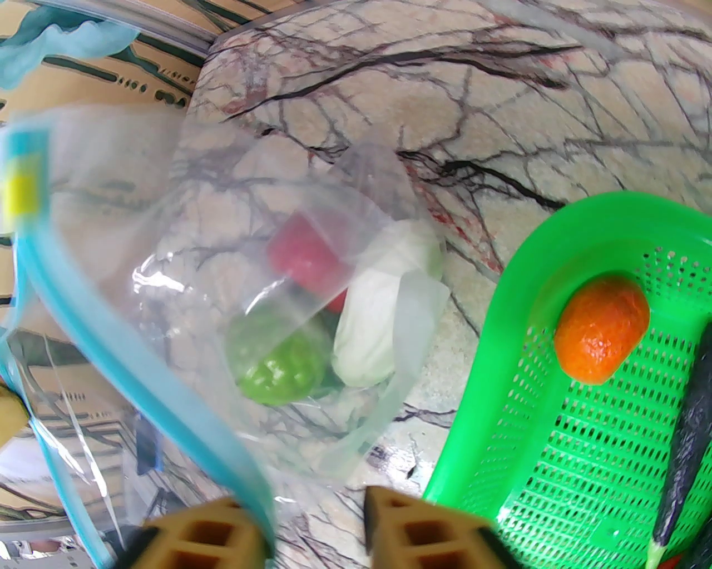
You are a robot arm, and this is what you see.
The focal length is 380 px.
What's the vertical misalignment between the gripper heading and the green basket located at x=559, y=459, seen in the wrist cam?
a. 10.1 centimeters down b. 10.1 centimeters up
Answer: a. 10.1 centimeters down
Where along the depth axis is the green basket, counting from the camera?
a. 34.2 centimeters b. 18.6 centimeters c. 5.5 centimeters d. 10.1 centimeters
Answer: b. 18.6 centimeters
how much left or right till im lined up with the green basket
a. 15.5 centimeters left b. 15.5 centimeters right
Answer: b. 15.5 centimeters right
